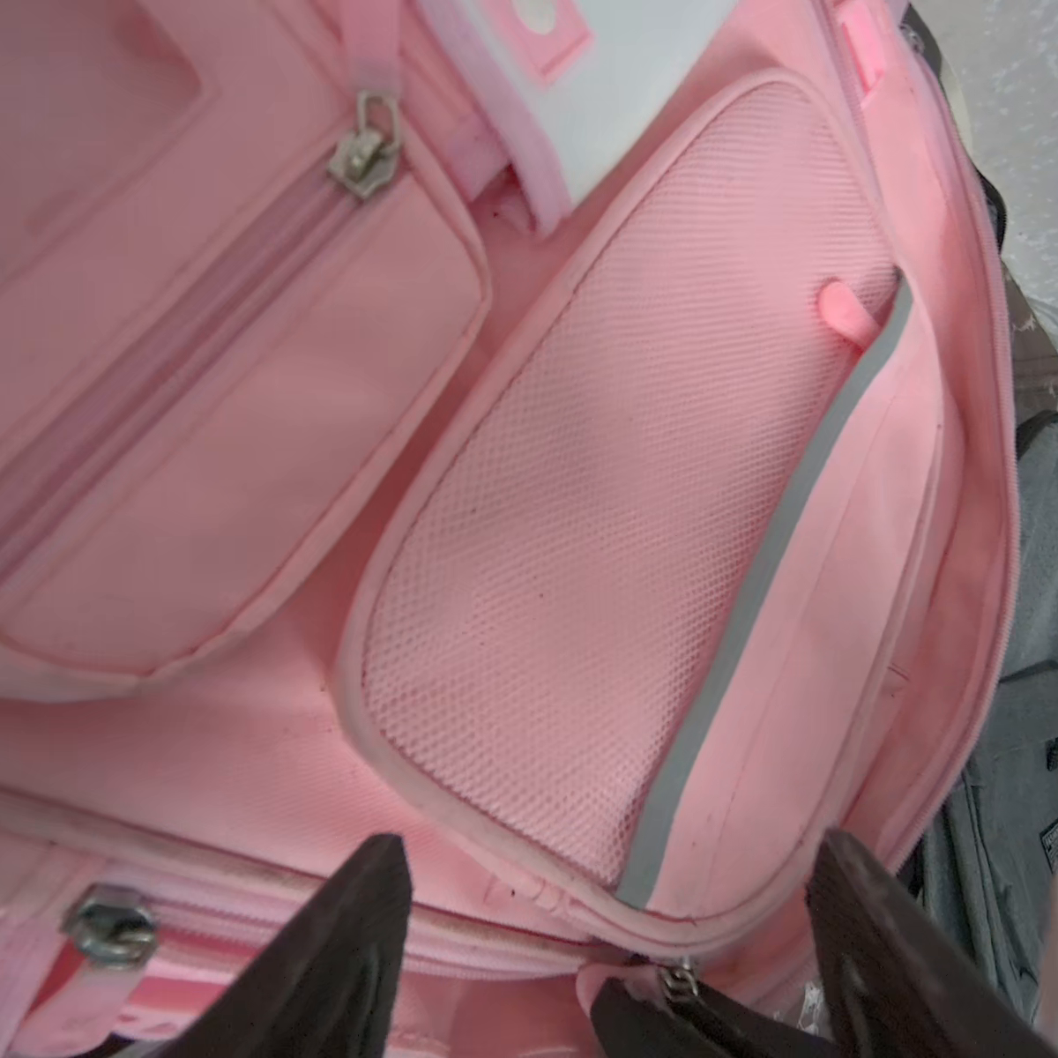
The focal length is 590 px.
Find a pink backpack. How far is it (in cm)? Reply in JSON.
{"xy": [393, 416], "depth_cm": 11.5}
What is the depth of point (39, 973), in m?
0.101
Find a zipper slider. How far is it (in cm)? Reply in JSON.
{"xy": [363, 163], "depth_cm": 10.4}
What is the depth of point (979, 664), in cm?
19.7
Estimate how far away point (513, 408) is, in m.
0.126
